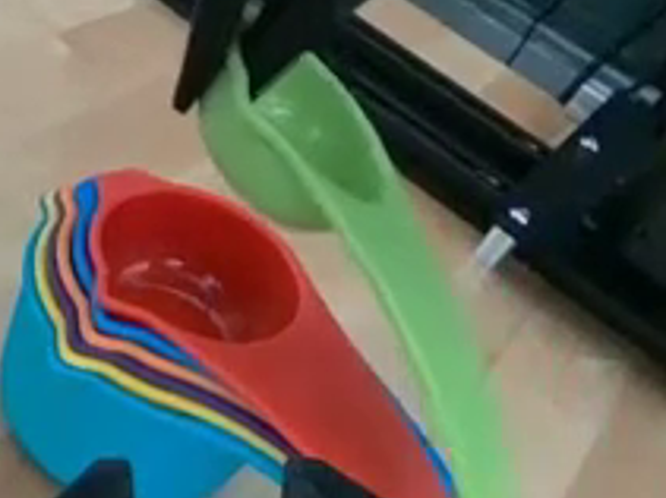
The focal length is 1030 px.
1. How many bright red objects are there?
There is one bright red object.
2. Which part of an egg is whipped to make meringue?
The egg white
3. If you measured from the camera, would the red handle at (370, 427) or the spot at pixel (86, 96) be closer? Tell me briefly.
the red handle at (370, 427)
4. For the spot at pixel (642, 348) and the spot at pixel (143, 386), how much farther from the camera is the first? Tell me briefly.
22.9 centimeters behind.
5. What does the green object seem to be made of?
Plastic
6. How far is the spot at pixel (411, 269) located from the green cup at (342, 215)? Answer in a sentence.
My estimate is 2.5 centimeters.
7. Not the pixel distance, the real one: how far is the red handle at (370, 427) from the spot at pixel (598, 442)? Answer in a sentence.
It comes to 18.5 centimeters.
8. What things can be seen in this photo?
Colorful measuring cups, gripper fingers, black equipment, tabletop
